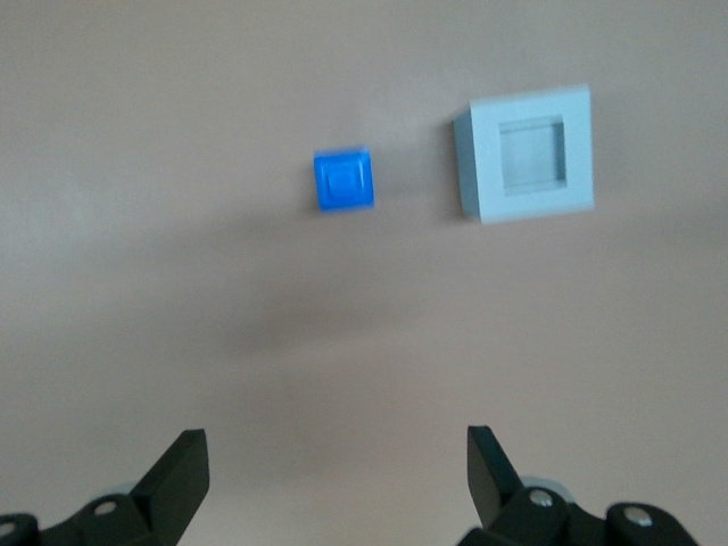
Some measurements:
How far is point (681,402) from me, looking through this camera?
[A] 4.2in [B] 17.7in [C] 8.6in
B
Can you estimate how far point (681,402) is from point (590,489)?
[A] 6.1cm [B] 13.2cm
B
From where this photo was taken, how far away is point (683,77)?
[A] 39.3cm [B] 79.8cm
A
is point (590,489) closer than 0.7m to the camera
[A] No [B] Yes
B
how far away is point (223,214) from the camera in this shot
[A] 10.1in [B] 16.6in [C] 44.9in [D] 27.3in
B
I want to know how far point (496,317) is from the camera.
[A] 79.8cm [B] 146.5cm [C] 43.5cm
C
